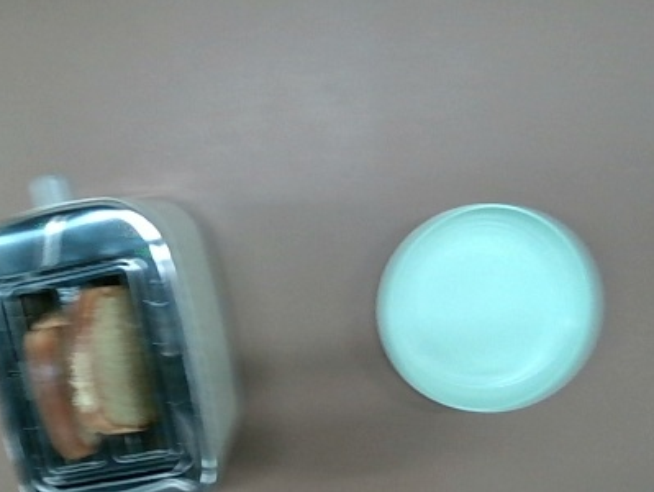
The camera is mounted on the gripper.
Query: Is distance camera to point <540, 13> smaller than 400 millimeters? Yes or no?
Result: No
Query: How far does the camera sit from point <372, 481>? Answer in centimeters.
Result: 64.6 centimeters
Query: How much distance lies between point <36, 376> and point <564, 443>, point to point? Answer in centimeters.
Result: 50.8 centimeters
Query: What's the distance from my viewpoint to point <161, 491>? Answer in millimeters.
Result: 454 millimeters
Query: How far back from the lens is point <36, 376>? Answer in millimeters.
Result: 413 millimeters
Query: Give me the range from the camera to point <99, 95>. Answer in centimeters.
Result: 61.2 centimeters
